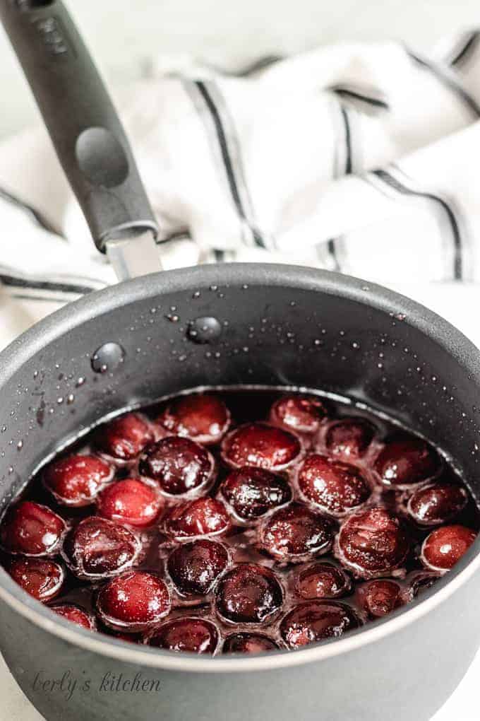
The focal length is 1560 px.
Question: Measure longest side of the dark red cherry located at (318, 622). Answer in m. Roughly is fine. Leave out the unit.
Answer: 0.02

Question: What is the depth value of the cherry located at (260, 447)? Answer in m. Roughly is fine. Leave out the unit.
Answer: 0.49

